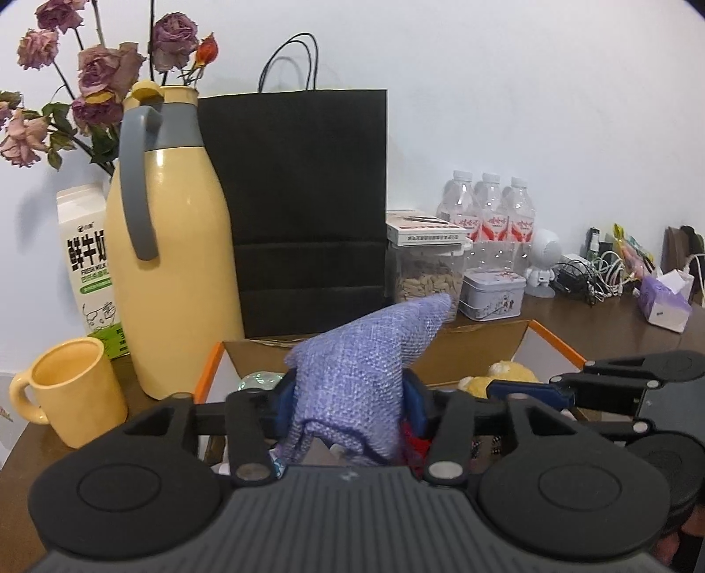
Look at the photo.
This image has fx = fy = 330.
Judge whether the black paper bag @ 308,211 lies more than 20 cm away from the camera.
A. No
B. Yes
B
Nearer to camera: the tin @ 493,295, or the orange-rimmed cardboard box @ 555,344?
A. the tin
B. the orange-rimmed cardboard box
B
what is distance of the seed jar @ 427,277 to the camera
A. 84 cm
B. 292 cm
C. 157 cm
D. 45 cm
D
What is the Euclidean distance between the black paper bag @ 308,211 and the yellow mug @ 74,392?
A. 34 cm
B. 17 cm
A
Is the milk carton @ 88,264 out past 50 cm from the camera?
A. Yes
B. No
B
